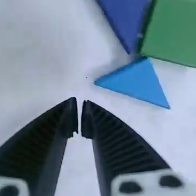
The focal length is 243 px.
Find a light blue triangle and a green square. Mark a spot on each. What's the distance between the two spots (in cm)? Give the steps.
Light blue triangle: pixel (136, 83), depth: about 14.3 cm
Green square: pixel (179, 27), depth: about 13.5 cm
Difference across the image: about 3.8 cm
Depth difference = 14.3 - 13.5 = 0.8 cm
Distance = sqrt(difference across the image^2 + depth difference^2) = sqrt(3.8^2 + 0.8^2) = 3.9 cm
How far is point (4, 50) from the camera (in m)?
0.147
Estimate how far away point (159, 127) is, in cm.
15.7
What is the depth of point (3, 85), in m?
0.151
